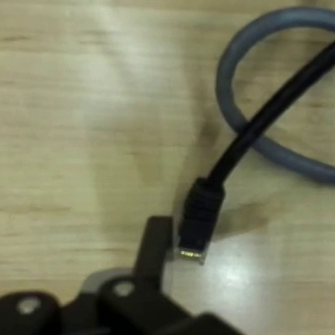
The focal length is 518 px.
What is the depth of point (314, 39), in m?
0.171
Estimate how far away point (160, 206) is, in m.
0.187
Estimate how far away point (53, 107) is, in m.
0.173
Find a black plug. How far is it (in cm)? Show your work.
Pixel: (199, 214)
Opposite edges: (182, 213), (214, 224)
Size in pixels = sqrt((214 - 182)**2 + (224 - 213)**2) = 34 px
Real size ~ 1.2 cm
Distance from the camera = focal length * real size / size in pixels = 518 * 1.2 / 34 = 18.3 cm
